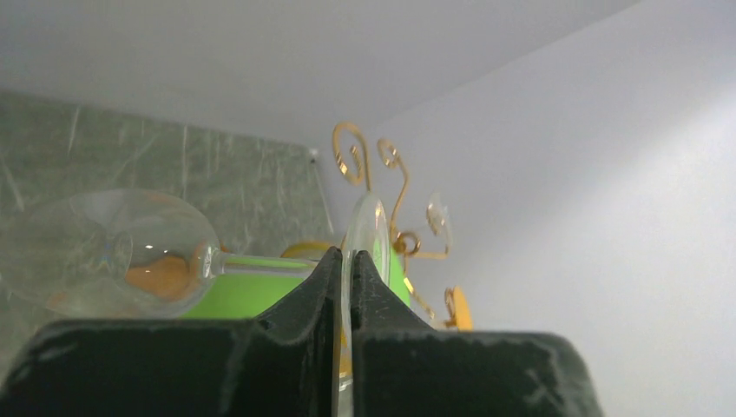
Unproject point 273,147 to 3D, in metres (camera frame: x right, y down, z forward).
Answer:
(-0.189, -0.129, 0.760)

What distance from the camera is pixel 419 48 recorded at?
1.851 ft

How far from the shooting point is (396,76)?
0.634 meters

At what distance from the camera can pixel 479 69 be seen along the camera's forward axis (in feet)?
2.313

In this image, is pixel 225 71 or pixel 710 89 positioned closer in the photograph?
pixel 225 71

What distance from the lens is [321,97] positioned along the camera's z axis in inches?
25.14

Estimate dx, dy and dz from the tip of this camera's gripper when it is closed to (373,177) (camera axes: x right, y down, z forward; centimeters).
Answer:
(2.1, -9.4, 71.2)

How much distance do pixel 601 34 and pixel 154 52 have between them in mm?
696

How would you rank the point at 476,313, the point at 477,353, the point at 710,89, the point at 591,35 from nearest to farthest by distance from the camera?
the point at 477,353
the point at 710,89
the point at 591,35
the point at 476,313

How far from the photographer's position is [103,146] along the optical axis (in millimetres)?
465

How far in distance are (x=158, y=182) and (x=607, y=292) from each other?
74.9 centimetres

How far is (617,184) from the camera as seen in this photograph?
2.105ft

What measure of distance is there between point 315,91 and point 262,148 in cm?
18.3

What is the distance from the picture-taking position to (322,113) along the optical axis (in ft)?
2.300

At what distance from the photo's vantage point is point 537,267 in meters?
0.706

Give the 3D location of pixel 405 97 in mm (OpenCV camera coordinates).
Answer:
(77, -225, 746)

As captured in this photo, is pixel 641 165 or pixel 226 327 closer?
pixel 226 327

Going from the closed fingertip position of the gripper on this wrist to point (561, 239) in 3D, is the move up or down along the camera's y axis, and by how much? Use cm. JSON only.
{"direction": "down", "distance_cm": 3.5}

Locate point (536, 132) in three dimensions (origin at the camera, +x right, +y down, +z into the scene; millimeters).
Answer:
(317, -146, 696)

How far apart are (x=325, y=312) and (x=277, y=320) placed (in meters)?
0.011

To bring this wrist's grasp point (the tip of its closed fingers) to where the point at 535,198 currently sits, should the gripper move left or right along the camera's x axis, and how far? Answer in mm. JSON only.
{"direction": "right", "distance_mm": 324}

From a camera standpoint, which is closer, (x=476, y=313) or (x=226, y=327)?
(x=226, y=327)

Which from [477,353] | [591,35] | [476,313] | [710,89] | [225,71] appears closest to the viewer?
[477,353]

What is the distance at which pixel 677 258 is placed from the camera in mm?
607

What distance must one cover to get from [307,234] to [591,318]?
0.554 m

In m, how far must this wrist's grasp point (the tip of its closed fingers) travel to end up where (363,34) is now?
0.418

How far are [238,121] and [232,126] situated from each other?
0.020 metres
